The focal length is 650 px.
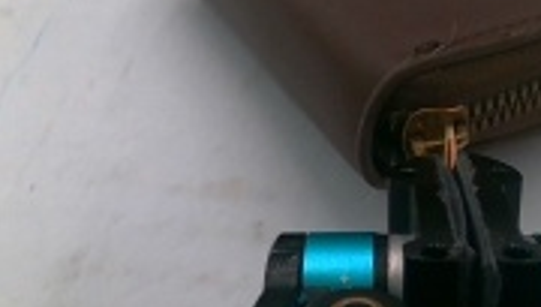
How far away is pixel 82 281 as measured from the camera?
0.137 m

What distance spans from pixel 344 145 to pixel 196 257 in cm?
4.5

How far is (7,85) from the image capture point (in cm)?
17.3

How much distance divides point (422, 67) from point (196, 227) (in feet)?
0.210

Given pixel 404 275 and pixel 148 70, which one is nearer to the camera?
pixel 404 275

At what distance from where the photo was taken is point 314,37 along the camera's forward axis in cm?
11.3

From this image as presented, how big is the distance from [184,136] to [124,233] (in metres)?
0.027

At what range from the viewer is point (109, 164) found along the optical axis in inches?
6.10

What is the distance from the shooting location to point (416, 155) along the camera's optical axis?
0.106 metres

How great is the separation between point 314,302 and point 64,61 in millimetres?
121

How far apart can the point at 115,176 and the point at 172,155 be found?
0.013 m

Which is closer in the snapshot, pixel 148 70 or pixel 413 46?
pixel 413 46

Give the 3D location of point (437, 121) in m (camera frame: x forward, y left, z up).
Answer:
(0.105, -0.027, 0.005)

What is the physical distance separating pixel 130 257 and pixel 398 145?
0.063 meters

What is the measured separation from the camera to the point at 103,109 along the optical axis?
0.165 m

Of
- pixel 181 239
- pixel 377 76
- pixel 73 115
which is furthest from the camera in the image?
pixel 73 115

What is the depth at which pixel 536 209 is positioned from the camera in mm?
137

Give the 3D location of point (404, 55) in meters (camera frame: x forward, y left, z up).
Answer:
(0.101, -0.021, 0.015)

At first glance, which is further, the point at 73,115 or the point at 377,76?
the point at 73,115

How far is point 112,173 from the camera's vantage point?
0.154 metres

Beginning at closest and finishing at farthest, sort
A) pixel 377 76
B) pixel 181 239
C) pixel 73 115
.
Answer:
pixel 377 76
pixel 181 239
pixel 73 115

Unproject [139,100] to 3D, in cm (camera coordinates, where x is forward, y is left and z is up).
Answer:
(16.6, 3.0, 1.2)

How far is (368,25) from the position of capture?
4.30 inches
